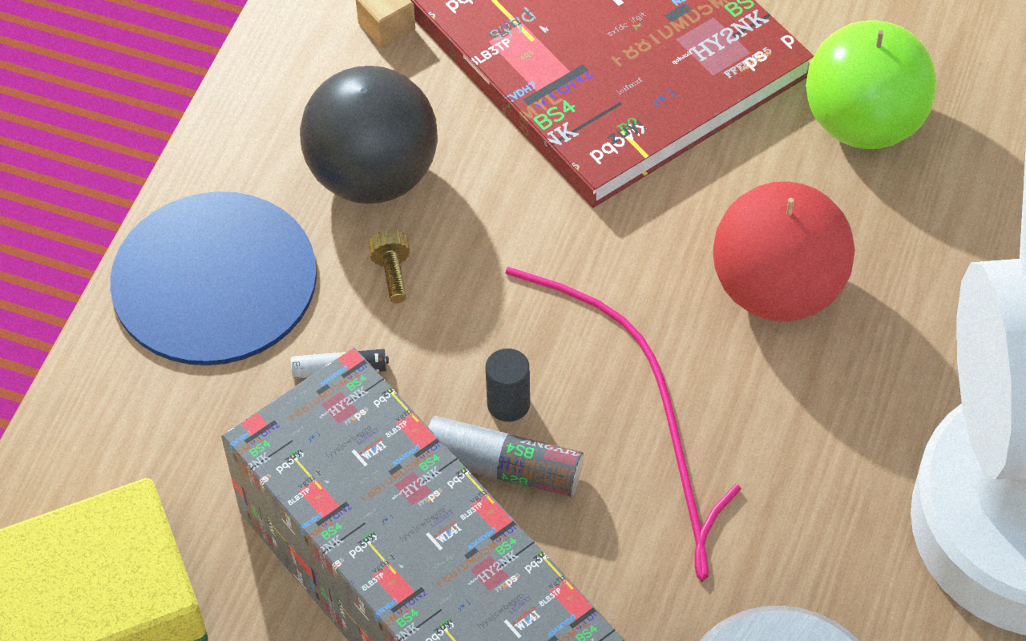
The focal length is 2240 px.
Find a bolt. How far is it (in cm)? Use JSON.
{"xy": [390, 257], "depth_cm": 107.1}
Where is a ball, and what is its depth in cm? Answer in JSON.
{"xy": [369, 134], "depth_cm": 105.3}
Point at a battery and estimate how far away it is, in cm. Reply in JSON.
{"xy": [510, 457], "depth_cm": 100.1}
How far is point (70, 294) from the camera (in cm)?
181.3
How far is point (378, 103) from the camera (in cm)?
105.5
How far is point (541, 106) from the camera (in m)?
1.117
